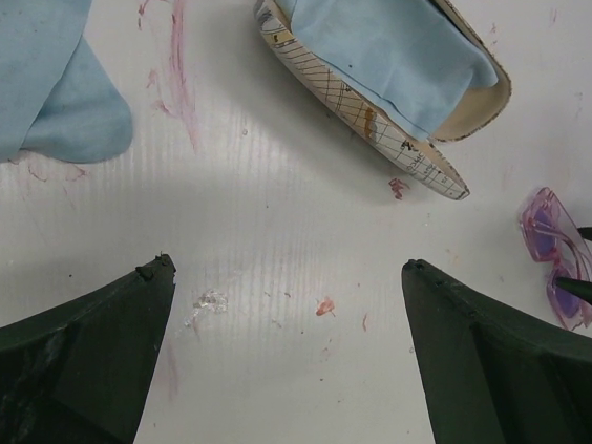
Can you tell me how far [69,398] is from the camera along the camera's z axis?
0.280 ft

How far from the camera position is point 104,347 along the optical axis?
0.327 ft

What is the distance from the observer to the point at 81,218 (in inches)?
7.35

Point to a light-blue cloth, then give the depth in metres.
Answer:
(388, 35), 0.237 metres

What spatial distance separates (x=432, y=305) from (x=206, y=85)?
0.511 feet

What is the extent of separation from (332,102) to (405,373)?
20.2 cm

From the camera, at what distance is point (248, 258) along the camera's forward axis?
227mm

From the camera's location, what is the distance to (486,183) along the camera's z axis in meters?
0.317

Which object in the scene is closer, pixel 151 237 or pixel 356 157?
pixel 151 237

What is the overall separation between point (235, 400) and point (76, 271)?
11.0 centimetres

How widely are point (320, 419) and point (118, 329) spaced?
0.191 m

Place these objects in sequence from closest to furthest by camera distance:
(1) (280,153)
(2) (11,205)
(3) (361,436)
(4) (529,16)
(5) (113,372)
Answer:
1. (5) (113,372)
2. (2) (11,205)
3. (1) (280,153)
4. (3) (361,436)
5. (4) (529,16)

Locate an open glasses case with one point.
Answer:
(362, 119)

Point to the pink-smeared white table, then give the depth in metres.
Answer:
[284,234], 0.236 metres

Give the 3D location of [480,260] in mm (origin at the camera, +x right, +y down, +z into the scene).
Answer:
(146, 31, 321)

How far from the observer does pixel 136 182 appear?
19.7 cm

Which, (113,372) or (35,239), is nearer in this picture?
(113,372)

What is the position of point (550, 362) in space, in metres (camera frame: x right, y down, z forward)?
(0.039, 0.022, 0.061)

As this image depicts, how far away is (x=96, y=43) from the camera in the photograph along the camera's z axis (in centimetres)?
18.3

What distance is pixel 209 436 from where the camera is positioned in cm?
22.5
